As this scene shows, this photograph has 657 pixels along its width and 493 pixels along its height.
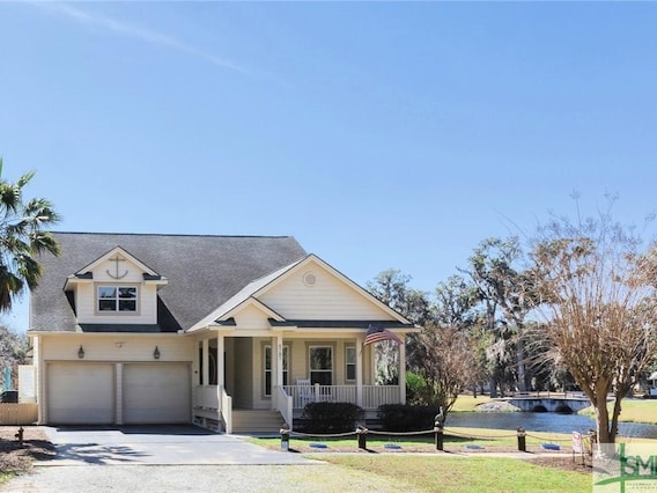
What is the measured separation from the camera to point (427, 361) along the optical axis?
35631mm

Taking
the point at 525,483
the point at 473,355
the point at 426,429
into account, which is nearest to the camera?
the point at 525,483

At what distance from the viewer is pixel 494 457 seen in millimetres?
20942

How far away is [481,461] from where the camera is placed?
20.0m

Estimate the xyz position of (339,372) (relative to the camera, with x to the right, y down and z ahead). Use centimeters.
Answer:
(41, 468, 3218)

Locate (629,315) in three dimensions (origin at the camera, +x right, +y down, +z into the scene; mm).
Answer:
(6626, 1514, 18873)

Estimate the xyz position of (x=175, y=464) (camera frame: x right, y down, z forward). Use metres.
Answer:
(-3.39, 4.82, 19.11)

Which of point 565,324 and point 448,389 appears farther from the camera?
point 448,389

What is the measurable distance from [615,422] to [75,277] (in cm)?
2031

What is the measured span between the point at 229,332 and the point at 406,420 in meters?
6.58

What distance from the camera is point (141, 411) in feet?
110

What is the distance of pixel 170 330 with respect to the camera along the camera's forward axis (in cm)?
3275

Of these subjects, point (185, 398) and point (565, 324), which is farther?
point (185, 398)

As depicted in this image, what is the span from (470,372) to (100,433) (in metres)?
15.9

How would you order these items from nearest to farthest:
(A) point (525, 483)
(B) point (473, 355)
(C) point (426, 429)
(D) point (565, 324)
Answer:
(A) point (525, 483), (D) point (565, 324), (C) point (426, 429), (B) point (473, 355)

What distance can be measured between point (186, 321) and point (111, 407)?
432 centimetres

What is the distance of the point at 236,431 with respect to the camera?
92.5 feet

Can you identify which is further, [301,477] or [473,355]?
[473,355]

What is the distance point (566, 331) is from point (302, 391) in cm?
1262

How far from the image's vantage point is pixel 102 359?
107 ft

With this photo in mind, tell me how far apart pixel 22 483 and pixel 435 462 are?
352 inches

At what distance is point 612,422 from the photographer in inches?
777

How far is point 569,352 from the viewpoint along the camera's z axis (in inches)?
756
